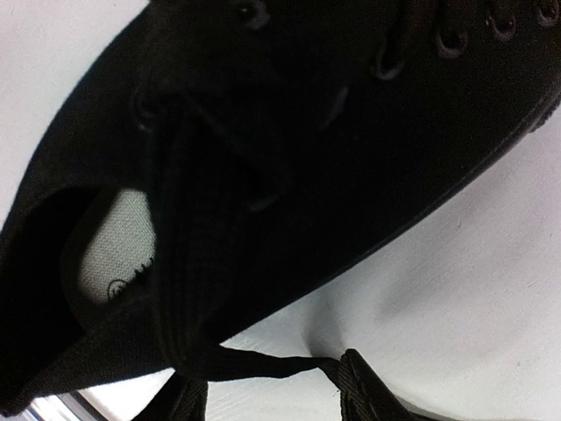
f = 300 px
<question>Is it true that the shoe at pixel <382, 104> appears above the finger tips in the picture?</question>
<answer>Yes.</answer>
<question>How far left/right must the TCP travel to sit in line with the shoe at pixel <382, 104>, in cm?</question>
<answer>Close to 1.8 centimetres to the right.</answer>
